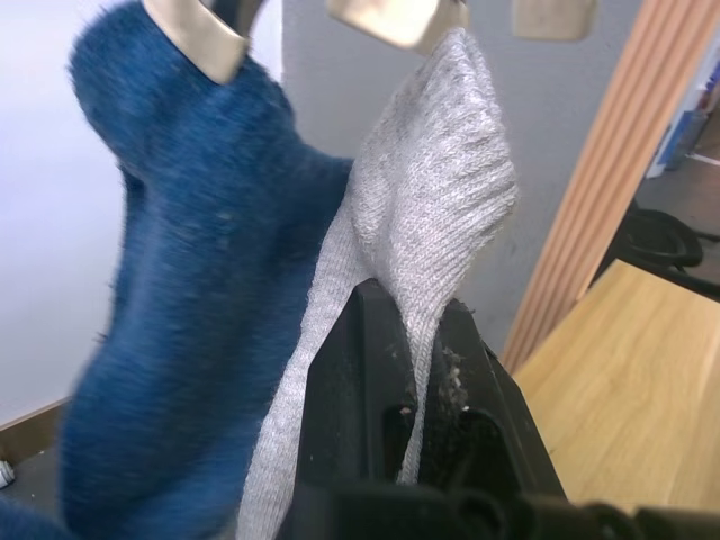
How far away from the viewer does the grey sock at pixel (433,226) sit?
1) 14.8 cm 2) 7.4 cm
2) 7.4 cm
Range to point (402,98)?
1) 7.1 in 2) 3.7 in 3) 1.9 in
2) 3.7 in
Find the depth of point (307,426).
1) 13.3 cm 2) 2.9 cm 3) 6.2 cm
3) 6.2 cm
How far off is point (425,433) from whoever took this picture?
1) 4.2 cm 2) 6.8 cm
2) 6.8 cm
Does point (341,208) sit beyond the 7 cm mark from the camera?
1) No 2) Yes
2) Yes
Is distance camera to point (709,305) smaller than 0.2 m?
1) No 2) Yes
1) No
